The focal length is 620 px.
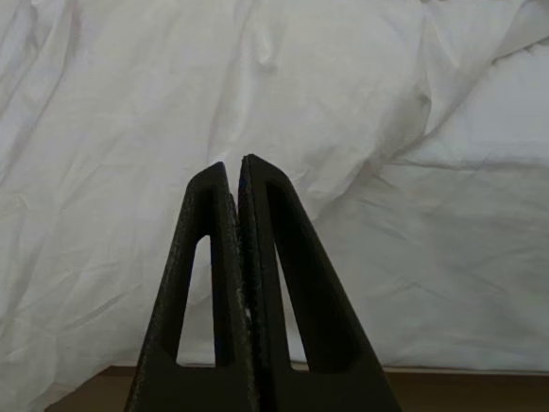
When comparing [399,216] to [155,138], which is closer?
[155,138]

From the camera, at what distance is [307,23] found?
44.9 cm

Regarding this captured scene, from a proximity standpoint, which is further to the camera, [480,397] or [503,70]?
[480,397]

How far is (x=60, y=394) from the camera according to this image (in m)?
0.438

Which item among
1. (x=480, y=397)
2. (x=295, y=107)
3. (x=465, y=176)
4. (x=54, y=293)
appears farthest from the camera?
(x=480, y=397)

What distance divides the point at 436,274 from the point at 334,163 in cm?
17.8

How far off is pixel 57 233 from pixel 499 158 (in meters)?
0.341

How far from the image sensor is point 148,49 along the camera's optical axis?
398 millimetres

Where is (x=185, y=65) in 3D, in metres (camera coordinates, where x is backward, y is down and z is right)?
(-0.403, -0.093, -0.060)

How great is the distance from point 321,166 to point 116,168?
5.39 inches

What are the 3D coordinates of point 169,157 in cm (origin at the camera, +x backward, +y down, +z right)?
(-38.6, -3.1, -6.8)

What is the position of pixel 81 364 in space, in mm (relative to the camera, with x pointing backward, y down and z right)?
(-406, 108, -132)

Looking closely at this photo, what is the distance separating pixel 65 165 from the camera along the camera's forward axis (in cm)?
36.3

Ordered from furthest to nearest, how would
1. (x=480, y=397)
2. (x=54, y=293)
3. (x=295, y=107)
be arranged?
(x=480, y=397)
(x=295, y=107)
(x=54, y=293)

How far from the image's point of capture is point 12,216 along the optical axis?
352 millimetres

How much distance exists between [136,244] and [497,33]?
32.3cm

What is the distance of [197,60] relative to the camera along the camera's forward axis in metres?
0.406

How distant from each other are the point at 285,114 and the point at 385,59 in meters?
0.087

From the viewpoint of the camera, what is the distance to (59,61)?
1.300 ft

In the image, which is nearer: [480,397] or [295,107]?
[295,107]

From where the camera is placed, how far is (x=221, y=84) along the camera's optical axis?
0.406 m

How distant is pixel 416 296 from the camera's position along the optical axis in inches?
21.85

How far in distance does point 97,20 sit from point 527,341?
46.8 cm
